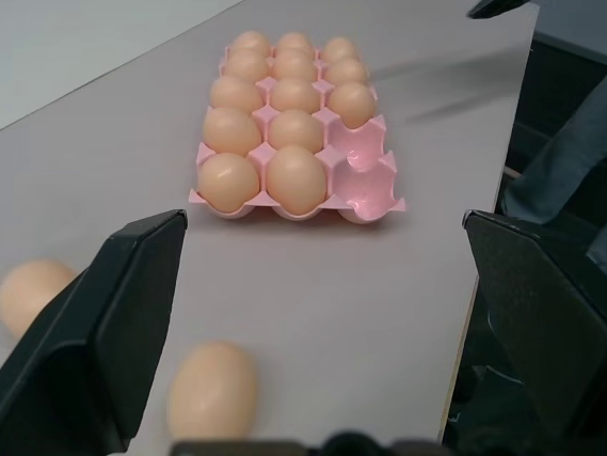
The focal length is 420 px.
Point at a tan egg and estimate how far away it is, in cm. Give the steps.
Pixel: (216, 387)
Edge pixels: (170, 391), (258, 391)
Span in pixels = 258 - 170 = 88 px
True span: about 3.6 cm
Distance = focal length * true span / span in pixels = 420 * 3.6 / 88 = 17.2 cm
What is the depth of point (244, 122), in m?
0.288
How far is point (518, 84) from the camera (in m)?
0.430
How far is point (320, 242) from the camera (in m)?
0.265
